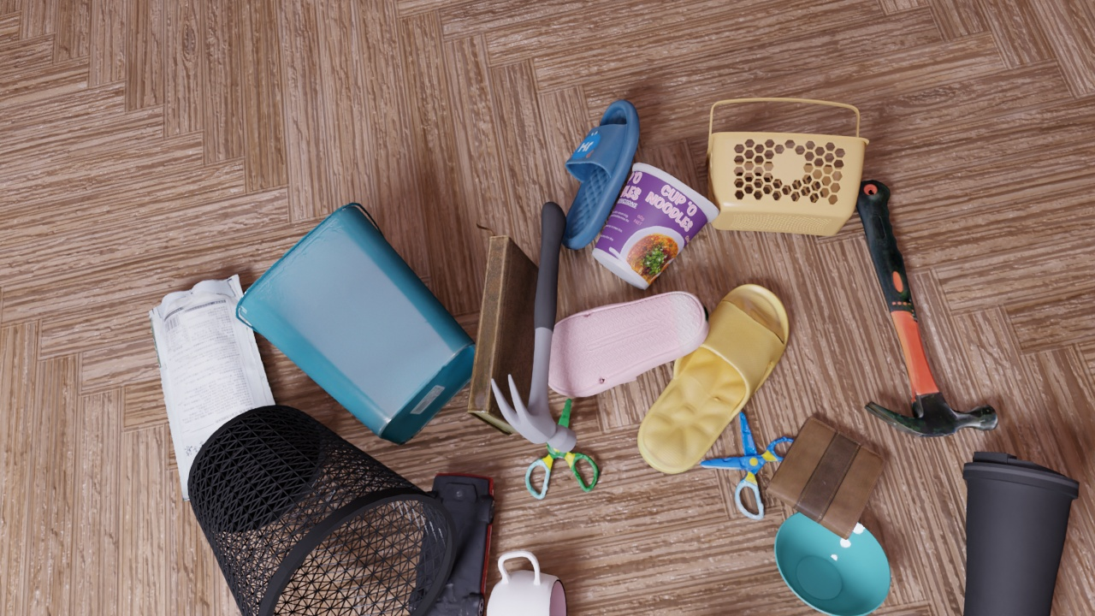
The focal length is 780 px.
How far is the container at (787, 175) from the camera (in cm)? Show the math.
Edge pixels: (707, 164), (864, 164)
Physical size parallel to the image plane ≈ 19.5 cm
Apparent size = 864 - 707 = 157 px
Depth = focal length × physical size / apparent size = 780 × 19.5 / 157 = 96.9 cm
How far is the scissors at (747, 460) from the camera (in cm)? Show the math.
Edge pixels: (789, 437), (746, 517)
Physical size parallel to the image plane ≈ 10.6 cm
Apparent size = √((789 - 746)² + (517 - 437)²) = 91 px
Depth = focal length × physical size / apparent size = 780 × 10.6 / 91 = 90.9 cm
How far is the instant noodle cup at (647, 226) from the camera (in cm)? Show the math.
Edge pixels: (681, 181), (618, 277)
Physical size parallel to the image plane ≈ 14.2 cm
Apparent size = √((681 - 618)² + (277 - 181)²) = 115 px
Depth = focal length × physical size / apparent size = 780 × 14.2 / 115 = 96.3 cm
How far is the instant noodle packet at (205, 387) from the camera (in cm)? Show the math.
Edge pixels: (152, 308), (187, 500)
Physical size parallel to the image plane ≈ 25.4 cm
Apparent size = √((187 - 152)² + (500 - 308)²) = 195 px
Depth = focal length × physical size / apparent size = 780 × 25.4 / 195 = 101.6 cm
